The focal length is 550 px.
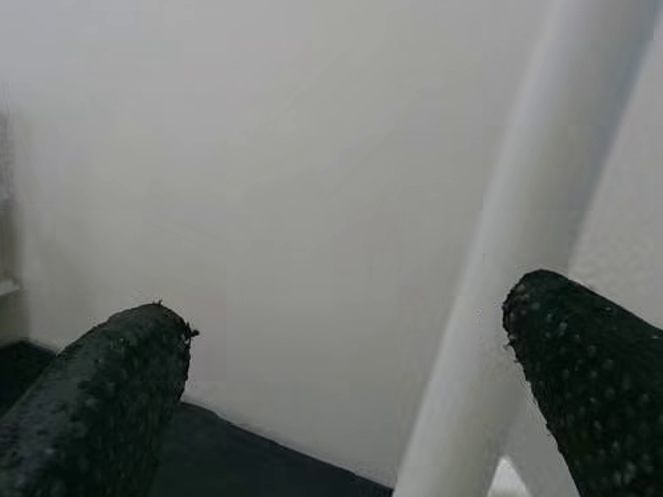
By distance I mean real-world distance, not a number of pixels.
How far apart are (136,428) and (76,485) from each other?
1.6 cm

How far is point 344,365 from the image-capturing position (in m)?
0.647

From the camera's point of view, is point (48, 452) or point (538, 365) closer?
point (48, 452)

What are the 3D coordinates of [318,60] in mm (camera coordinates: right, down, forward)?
(-14, -201, 588)

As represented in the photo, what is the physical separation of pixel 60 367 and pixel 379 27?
543 millimetres

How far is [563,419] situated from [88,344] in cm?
7.0

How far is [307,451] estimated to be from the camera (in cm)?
67.6

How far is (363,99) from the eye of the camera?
57.6 centimetres

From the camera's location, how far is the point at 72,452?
59 millimetres

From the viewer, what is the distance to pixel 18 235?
33.01 inches

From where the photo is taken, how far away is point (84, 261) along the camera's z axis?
0.798 m

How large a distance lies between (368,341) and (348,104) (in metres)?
0.267

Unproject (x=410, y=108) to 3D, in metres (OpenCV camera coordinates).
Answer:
(0.080, -0.142, 0.557)

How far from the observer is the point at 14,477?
0.054m

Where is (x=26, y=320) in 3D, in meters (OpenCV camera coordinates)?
(-0.494, 0.116, 0.858)

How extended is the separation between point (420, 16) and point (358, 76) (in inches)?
3.27

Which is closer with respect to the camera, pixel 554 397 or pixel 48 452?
pixel 48 452

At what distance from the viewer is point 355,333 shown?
2.086 ft

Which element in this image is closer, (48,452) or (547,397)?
(48,452)

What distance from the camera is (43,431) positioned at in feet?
0.195
